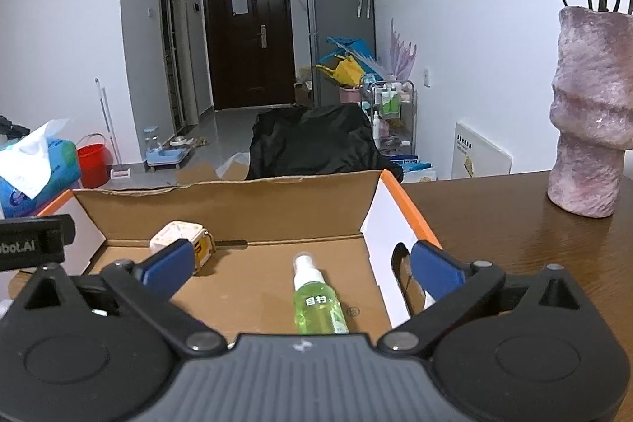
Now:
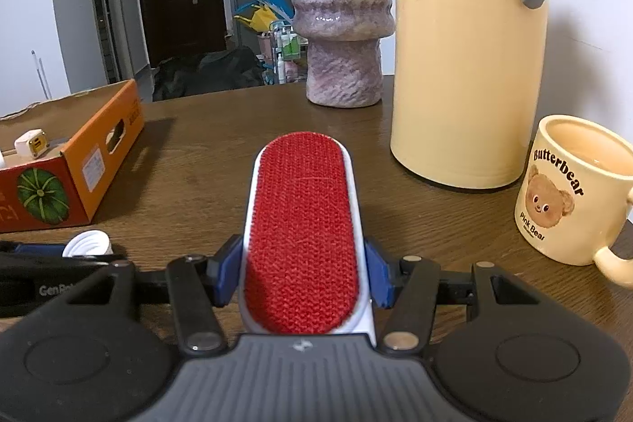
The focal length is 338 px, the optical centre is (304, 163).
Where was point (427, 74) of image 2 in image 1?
out of view
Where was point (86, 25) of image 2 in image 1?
[154, 59]
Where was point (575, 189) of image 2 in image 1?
out of view
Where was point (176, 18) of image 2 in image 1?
[243, 61]
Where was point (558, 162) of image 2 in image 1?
out of view
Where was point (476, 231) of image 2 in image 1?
out of view
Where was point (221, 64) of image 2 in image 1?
[326, 121]
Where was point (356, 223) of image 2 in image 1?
out of view
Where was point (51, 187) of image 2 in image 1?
out of view
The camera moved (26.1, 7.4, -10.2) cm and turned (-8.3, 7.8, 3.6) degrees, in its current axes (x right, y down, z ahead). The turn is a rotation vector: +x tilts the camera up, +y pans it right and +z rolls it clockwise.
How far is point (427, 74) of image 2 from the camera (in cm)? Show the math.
Match in image 1: out of view, so can't triangulate
Estimated depth ≈ 24.9 cm
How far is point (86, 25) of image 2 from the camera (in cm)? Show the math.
Match in image 1: (154, 59)
Lens distortion: too large to triangulate
Estimated depth ≈ 253.3 cm
